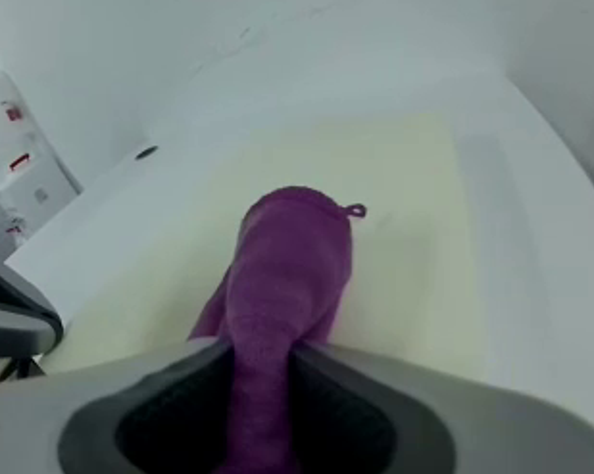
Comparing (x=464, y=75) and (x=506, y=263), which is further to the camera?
(x=464, y=75)

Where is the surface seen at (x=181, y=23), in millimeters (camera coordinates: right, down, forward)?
(-249, -481, 514)

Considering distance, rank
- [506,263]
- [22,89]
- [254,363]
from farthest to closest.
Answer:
[22,89]
[506,263]
[254,363]

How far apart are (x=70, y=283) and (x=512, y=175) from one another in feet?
1.84

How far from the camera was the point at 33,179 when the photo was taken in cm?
98.8

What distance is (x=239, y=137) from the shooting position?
54.3 cm

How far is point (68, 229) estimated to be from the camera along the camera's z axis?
480 millimetres

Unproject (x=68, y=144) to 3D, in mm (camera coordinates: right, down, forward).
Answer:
(-971, -377, 964)

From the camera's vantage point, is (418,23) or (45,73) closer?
(418,23)

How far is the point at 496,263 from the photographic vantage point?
0.21 metres

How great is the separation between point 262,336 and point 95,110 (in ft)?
3.45

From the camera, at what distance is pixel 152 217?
1.362ft

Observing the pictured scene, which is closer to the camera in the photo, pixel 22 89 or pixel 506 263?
pixel 506 263

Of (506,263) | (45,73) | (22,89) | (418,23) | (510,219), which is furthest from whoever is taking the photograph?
(22,89)

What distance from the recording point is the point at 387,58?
1.552 feet

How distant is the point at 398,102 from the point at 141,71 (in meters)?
0.66

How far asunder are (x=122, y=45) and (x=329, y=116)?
60.7cm

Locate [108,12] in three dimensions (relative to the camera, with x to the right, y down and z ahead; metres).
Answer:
(-0.477, -0.582, 0.519)

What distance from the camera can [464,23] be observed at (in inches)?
15.43

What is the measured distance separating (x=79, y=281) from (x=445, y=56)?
699 mm

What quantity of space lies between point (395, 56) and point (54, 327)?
61.3 centimetres

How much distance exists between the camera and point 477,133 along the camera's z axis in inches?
12.91

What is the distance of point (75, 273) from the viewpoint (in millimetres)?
358
